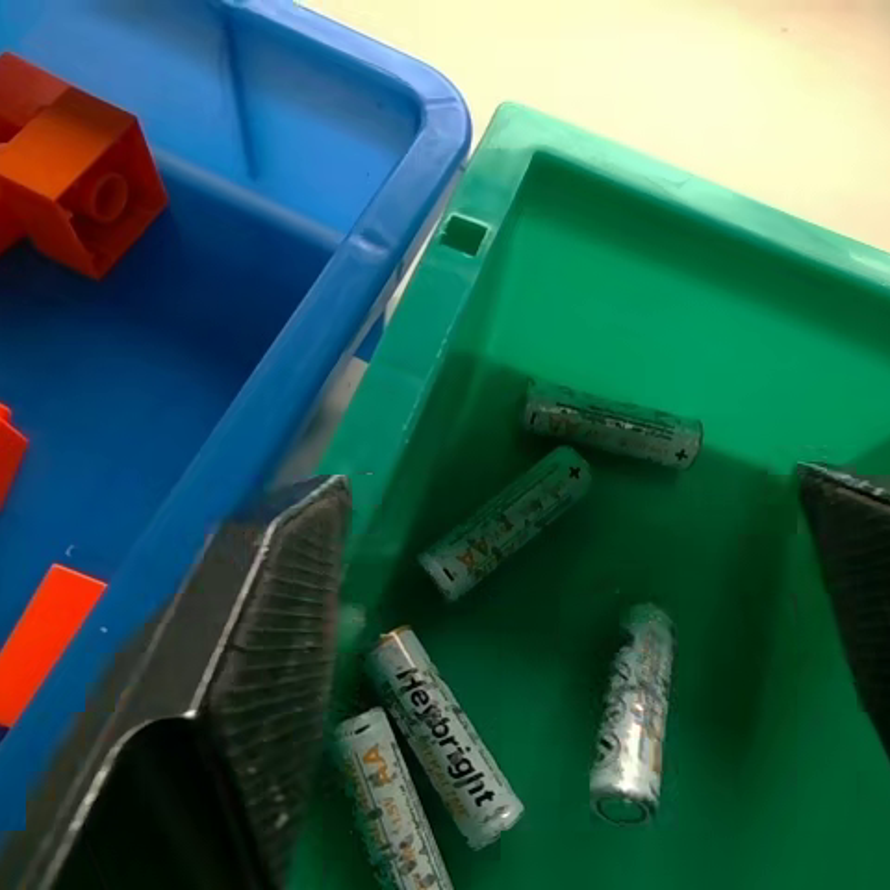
(1) How far does the camera sit from the battery @ column 423, row 709?
a: 10.0 cm
b: 4.5 cm
c: 6.7 cm
d: 14.9 cm
Solution: d
(2) How long is it, the battery @ column 423, row 709?
a: 9.1 cm
b: 2.2 cm
c: 18.6 cm
d: 4.5 cm
Solution: d
(3) What's the actual width across the battery @ column 423, row 709?
Solution: 1.2 cm
